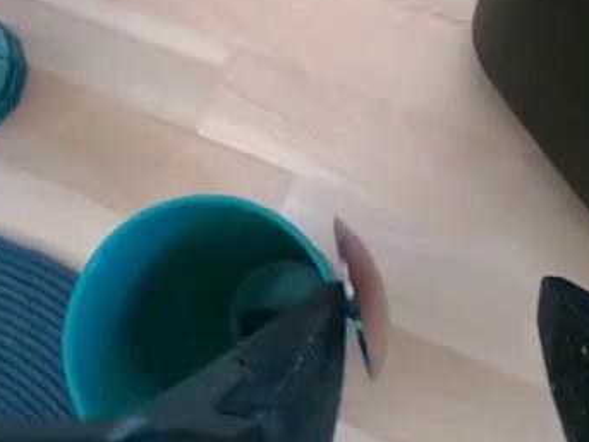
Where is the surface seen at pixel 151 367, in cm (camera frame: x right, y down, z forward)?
(-4.6, 4.8, 19.5)

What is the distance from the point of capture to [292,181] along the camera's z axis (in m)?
0.262

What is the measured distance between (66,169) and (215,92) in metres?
0.081

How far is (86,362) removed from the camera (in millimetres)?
167

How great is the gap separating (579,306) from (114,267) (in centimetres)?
13.3

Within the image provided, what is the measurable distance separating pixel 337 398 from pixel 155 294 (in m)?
0.119

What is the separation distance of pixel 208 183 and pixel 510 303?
149 mm

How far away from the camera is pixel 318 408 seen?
78 mm

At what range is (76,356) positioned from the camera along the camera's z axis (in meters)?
0.164

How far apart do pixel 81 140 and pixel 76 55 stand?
4.3cm

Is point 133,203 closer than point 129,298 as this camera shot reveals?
No

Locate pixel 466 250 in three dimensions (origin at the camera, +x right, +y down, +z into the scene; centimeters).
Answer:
(7.7, 1.3, 24.1)

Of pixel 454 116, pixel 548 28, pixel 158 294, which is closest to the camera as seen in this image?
pixel 548 28

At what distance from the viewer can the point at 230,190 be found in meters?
0.268

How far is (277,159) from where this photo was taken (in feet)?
0.868

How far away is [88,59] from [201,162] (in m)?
0.080

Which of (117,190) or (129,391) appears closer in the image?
(129,391)

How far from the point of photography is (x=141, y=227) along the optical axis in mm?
171

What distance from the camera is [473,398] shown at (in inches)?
9.18

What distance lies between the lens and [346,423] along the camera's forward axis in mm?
244

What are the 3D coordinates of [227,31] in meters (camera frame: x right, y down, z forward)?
(-0.031, -0.092, 0.277)

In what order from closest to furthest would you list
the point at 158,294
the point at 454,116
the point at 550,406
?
the point at 158,294
the point at 550,406
the point at 454,116

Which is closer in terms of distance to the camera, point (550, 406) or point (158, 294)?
point (158, 294)
